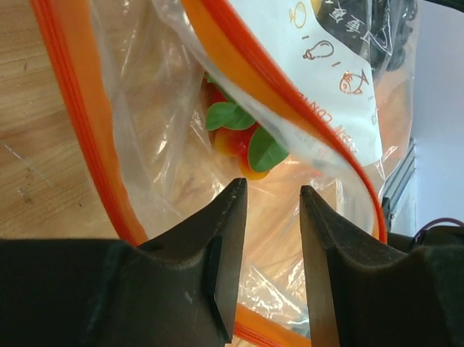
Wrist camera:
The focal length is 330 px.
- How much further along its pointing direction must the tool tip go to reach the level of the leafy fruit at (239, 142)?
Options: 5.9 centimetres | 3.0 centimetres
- 5.9 centimetres
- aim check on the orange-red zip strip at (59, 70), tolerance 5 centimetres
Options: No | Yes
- No
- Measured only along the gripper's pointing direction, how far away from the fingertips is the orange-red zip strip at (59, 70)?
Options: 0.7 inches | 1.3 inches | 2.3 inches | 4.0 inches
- 1.3 inches
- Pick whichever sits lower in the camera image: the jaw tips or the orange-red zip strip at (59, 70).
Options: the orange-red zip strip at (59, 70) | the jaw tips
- the jaw tips
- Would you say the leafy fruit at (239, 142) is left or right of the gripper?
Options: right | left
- left
